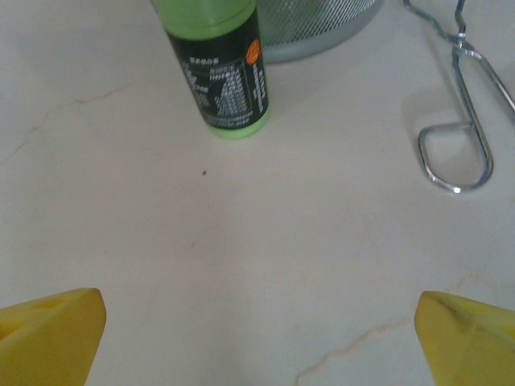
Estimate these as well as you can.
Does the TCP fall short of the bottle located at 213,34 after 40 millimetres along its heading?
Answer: yep
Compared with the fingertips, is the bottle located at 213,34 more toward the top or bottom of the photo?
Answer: The bottle located at 213,34 is closer to the top edge than the fingertips.
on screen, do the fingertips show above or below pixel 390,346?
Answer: In the picture, the fingertips are above pixel 390,346.
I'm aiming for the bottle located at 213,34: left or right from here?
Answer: Left, that's it.
